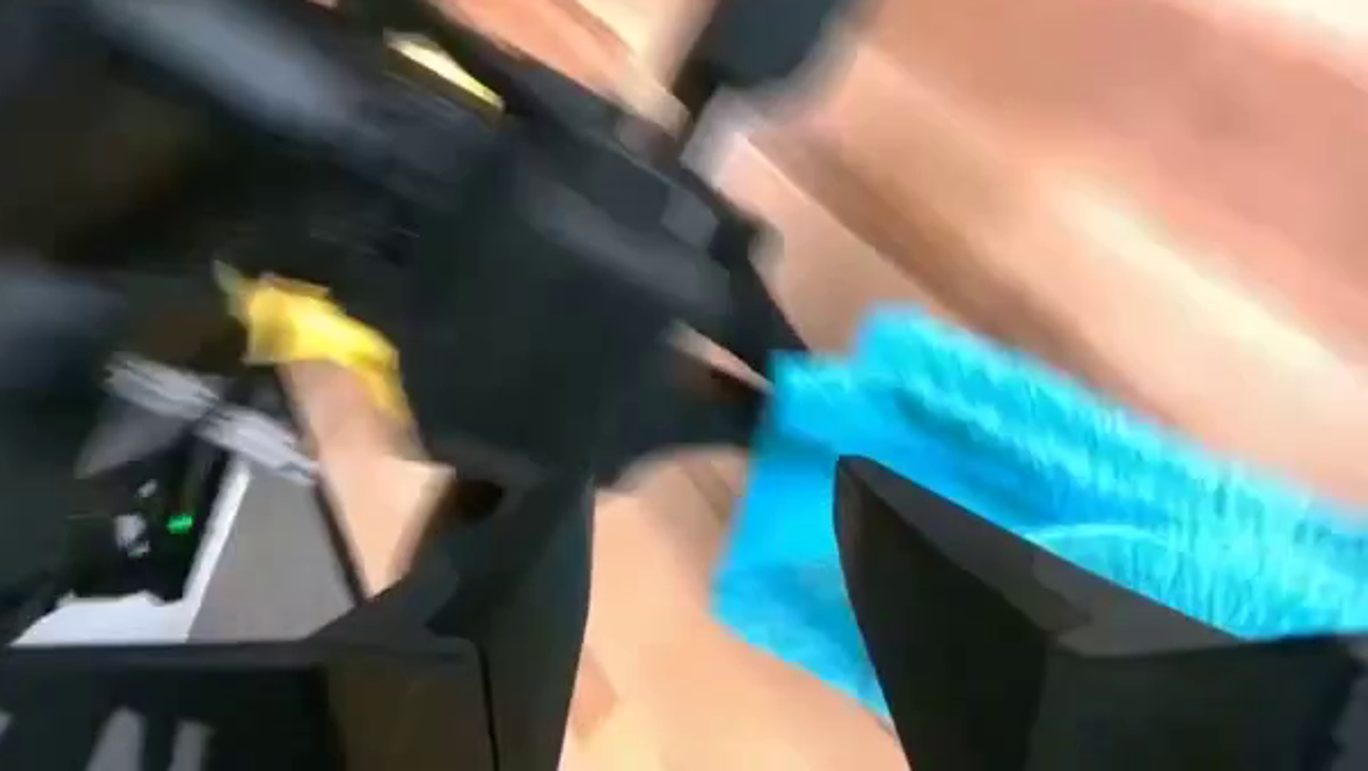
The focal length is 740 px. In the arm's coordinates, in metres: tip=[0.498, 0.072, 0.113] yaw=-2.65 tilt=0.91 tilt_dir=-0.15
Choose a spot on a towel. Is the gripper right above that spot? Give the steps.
Towel: at (1004, 498)
Spot straight below the gripper: (989, 482)
Gap right in the image ~ 0.003 m
Gap up in the image ~ -0.004 m
Image right, in the arm's axes = (cos(yaw), sin(yaw)) = (cos(-2.65), sin(-2.65)) = (-0.882, -0.472)
Image up, in the arm's axes = (-sin(yaw), cos(yaw)) = (0.472, -0.882)
Move = gap right * image right + gap up * image up = 0.003 * (-0.882, -0.472) + (-0.004) * (0.472, -0.882) = (-0.005, 0.002) m
Goal = tip + move = (0.498, 0.072) + (-0.005, 0.002) = (0.493, 0.074) m
Distance to move = sqrt((-0.005)**2 + 0.002**2) = 0.005 m
Lined up (within 0.02 m)? 0.005 < 0.02, so yes
